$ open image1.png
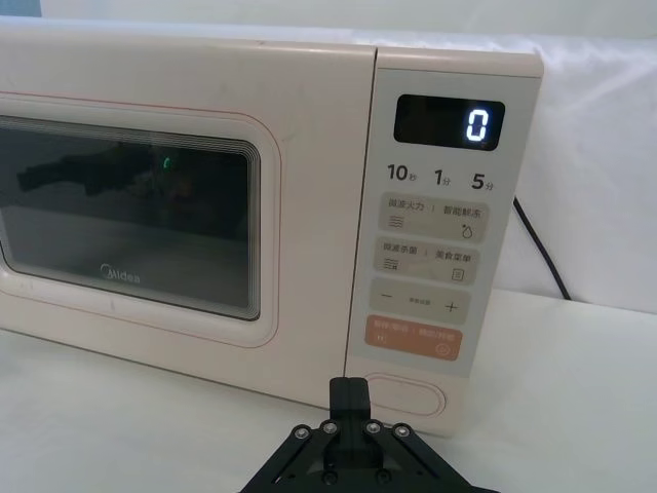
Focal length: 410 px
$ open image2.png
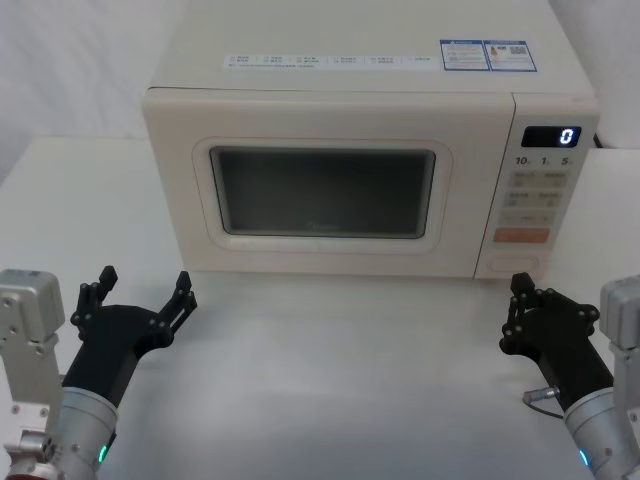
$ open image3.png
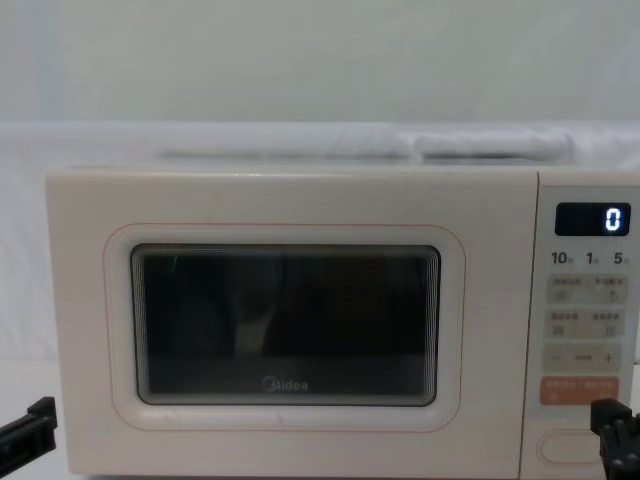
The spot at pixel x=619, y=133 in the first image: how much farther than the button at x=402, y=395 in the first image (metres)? about 0.155 m
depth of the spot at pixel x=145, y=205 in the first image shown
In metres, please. about 0.278 m
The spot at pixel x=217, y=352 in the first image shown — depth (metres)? about 0.298 m
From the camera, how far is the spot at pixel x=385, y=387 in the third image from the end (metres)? about 0.274 m
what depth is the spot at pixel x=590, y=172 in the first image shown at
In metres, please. about 0.452 m
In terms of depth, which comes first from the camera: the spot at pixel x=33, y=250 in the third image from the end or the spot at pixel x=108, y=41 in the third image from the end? the spot at pixel x=108, y=41 in the third image from the end
